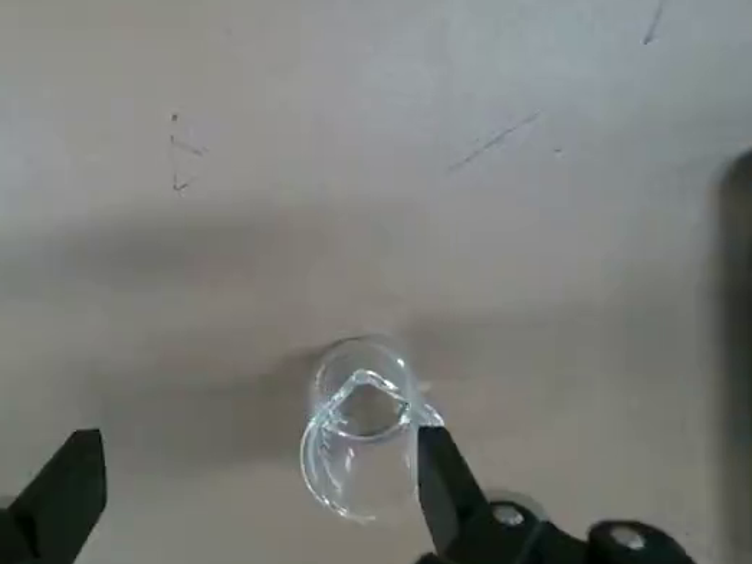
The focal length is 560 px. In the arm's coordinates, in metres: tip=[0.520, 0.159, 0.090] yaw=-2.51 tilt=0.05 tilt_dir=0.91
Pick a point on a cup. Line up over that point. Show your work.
Cup: at (358, 445)
Going straight down, the gripper lands at: (287, 340)
Error right in the image ≈ 0.031 m
Error up in the image ≈ -0.047 m
Image right, in the arm's axes = (cos(yaw), sin(yaw)) = (cos(-2.51), sin(-2.51)) = (-0.807, -0.590)
Image up, in the arm's axes = (-sin(yaw), cos(yaw)) = (0.590, -0.807)
Move = error right × image right + error up × image up = 0.031 × (-0.807, -0.590) + (-0.047) × (0.590, -0.807) = (-0.053, 0.020) m
Goal = tip + move = (0.520, 0.159) + (-0.053, 0.020) = (0.467, 0.179) m
Length of the move = √((-0.053)² + 0.020²) = 0.057 m
Already lined up (within 0.02 m)? 0.057 ≥ 0.02, so no
